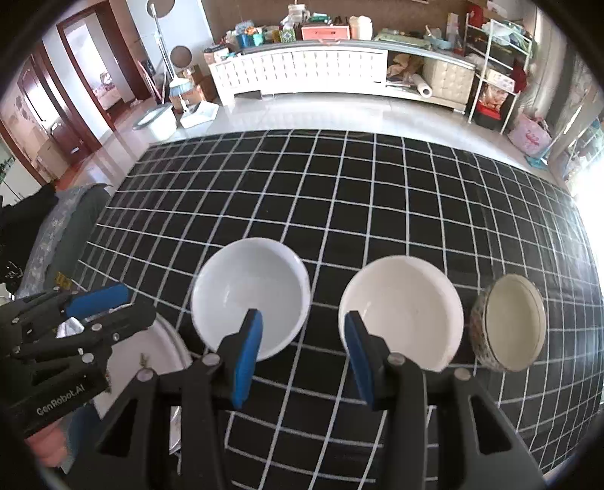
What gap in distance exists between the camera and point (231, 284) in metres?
0.232

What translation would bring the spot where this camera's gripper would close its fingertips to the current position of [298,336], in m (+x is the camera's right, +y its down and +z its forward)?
(-0.005, 0.047, 0.101)

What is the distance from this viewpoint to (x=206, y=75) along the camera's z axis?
53.75 inches

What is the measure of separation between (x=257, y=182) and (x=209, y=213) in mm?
87

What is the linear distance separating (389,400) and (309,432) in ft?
0.577

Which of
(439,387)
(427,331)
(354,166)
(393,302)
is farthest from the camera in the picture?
(354,166)

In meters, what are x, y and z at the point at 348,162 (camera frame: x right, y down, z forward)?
(0.072, -0.146, 0.335)

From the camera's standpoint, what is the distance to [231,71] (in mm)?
1139

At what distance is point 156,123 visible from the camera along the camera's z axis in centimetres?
116.1

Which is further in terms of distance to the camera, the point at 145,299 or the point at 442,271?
the point at 145,299

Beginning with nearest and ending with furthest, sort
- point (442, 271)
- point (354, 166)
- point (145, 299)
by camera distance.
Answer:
point (442, 271)
point (145, 299)
point (354, 166)

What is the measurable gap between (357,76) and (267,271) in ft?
4.818

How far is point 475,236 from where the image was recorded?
0.829 ft

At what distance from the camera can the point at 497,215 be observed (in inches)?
10.28

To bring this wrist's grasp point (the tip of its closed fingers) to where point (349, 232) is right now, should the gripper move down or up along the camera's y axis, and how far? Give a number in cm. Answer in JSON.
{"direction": "up", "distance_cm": 6.4}

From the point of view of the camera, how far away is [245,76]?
1182mm

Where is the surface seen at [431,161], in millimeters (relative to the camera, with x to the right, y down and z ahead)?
(217, -159, 322)

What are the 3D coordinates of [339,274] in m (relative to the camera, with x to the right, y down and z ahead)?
(0.041, 0.021, 0.255)

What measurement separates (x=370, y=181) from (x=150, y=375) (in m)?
0.331

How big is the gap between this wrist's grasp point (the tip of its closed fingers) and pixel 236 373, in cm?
6.3

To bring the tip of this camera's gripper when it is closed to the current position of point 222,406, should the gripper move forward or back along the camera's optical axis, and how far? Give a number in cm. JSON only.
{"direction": "back", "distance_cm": 6.7}

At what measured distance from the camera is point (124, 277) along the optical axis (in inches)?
11.52

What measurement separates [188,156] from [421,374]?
506mm

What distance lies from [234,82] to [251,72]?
0.157m

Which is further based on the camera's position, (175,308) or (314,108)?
(314,108)

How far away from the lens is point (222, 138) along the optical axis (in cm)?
41.5

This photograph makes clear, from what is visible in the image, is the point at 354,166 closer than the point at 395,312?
No
